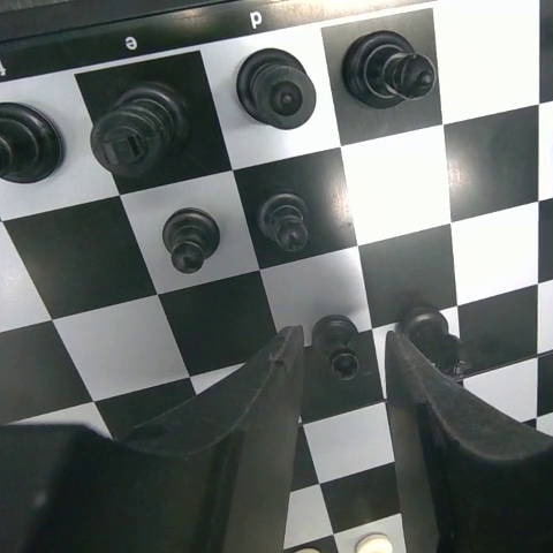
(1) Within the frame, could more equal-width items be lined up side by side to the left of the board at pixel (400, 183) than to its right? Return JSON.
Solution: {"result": "yes"}
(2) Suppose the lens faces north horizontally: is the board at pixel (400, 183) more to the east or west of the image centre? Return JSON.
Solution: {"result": "east"}
